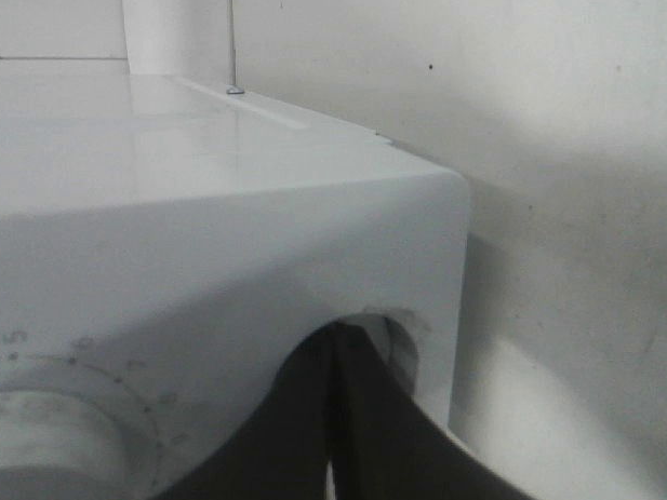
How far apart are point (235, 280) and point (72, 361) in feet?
0.095

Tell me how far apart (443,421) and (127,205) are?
9.1 cm

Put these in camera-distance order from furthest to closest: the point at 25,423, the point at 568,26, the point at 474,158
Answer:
the point at 474,158 → the point at 568,26 → the point at 25,423

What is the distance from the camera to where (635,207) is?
99 millimetres

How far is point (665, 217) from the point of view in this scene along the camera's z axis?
0.094m

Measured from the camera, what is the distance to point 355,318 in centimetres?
11.2

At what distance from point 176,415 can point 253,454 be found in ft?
0.114

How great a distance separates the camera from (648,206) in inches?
3.82

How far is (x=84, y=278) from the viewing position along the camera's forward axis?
8.6cm

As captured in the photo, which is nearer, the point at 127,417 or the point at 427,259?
the point at 127,417

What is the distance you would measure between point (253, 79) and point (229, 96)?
2.35 inches

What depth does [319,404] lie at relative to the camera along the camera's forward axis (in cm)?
8.6

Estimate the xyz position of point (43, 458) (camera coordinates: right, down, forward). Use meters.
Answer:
(-0.040, 0.029, 0.077)

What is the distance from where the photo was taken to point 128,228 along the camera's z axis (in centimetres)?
8.6

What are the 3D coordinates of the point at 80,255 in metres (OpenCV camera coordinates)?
(-0.039, 0.001, 0.084)

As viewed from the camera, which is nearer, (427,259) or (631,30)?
(631,30)

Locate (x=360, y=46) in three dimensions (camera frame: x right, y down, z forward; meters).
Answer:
(0.009, -0.070, 0.184)

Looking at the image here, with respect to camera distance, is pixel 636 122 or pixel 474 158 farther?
pixel 474 158

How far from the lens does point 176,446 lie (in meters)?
0.101

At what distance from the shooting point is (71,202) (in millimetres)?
85

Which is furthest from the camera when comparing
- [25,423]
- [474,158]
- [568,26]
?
[474,158]

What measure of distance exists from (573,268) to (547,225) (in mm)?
11

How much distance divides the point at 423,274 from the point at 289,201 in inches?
1.42
